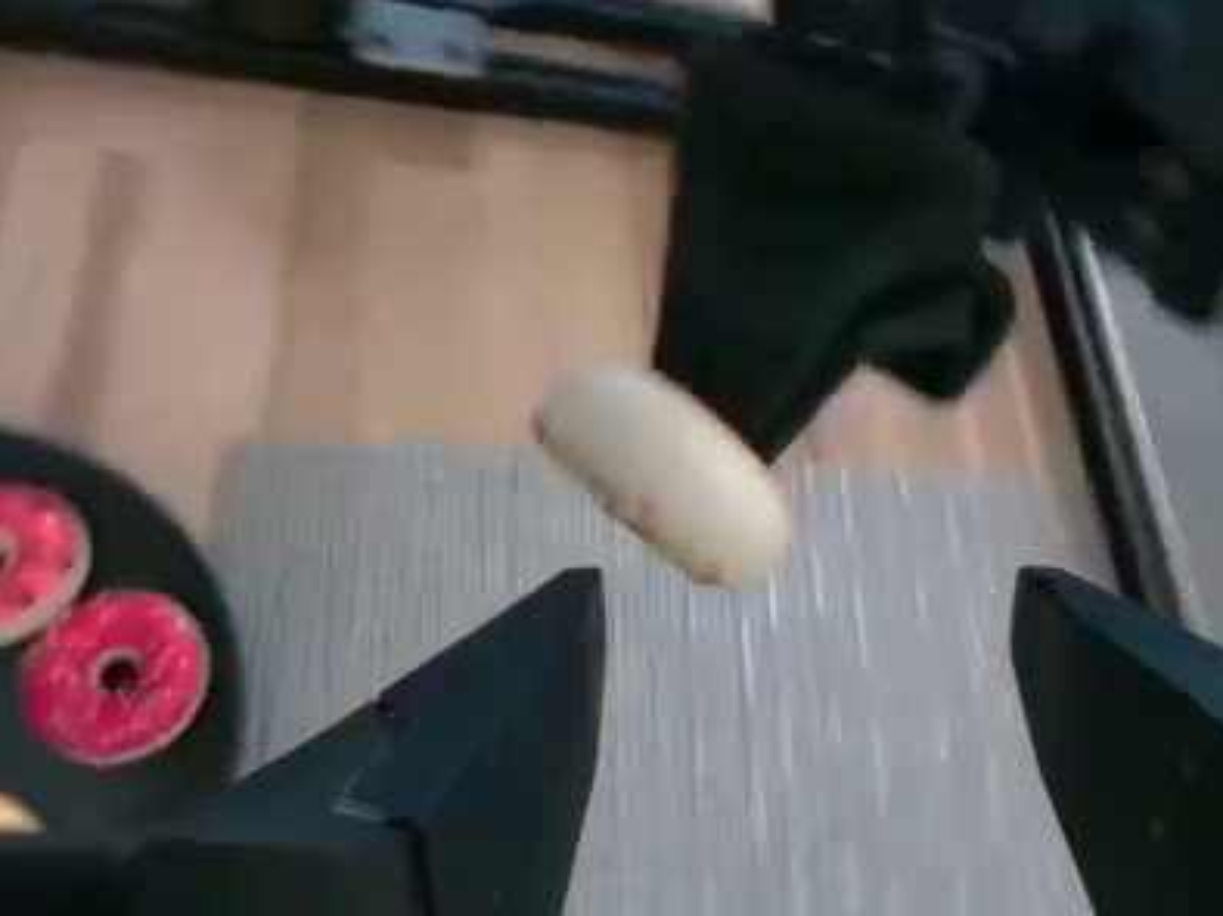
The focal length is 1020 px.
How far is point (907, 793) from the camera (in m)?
0.38
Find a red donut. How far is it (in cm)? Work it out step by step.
Pixel: (116, 662)
Opposite edges: (58, 618), (176, 737)
Size in the image = sqrt((176 - 58)^2 + (737 - 618)^2) = 168 px
Actual size: about 5.0 cm
Distance from the camera = focal length * actual size / size in the image = 1020 * 5.0 / 168 = 30.4 cm
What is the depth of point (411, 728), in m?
0.07
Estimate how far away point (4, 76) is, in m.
0.39
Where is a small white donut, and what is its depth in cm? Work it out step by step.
Pixel: (628, 430)
Opposite edges: (563, 379), (775, 561)
Size in the image = sqrt((775 - 563)^2 + (561 - 379)^2) = 279 px
Actual size: about 4.6 cm
Distance from the camera = focal length * actual size / size in the image = 1020 * 4.6 / 279 = 16.8 cm
